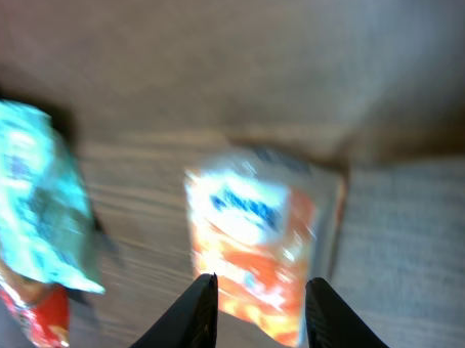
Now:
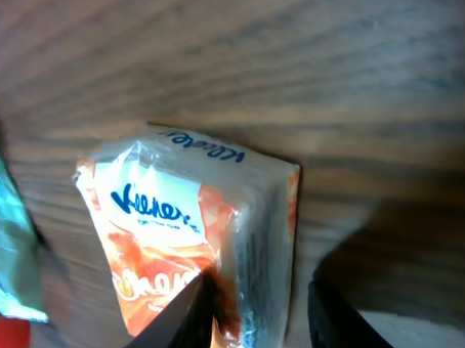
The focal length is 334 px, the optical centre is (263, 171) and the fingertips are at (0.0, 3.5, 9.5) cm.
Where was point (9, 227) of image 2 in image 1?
[73, 213]
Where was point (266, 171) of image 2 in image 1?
[324, 180]
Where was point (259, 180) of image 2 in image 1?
[325, 188]
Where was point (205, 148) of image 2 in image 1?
[285, 165]
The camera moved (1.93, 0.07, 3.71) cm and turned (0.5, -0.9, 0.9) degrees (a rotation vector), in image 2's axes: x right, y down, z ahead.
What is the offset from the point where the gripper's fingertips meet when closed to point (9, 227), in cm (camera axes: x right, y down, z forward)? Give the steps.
Same point in image 1: (73, 213)
Lens distortion: small
Corrected for the turn = (73, 213) rotated by (-0.5, 0.9, -0.9) degrees = (80, 219)
Parallax in x = 80 - 9 = 71 px
Pixels from centre = 80 - 263 = -183 px
Depth = (focal length × move right - pixels from centre × move ahead) / parallax = (334 × 1.93 - (-183) × 3.71) / 71 = (644.62 - (-678.93)) / 71 = 1323.55 / 71 = 18.6 cm
Right of the camera ≈ -14.3 cm
Down from the camera ≈ 3.2 cm
From the fingertips = (right, down, depth) - fingertips = (-14.3, 3.2, 18.6) - (0.0, 3.5, 9.5) = (-14.3, -0.3, 9.1) cm
Is that point where the fingertips would close? no
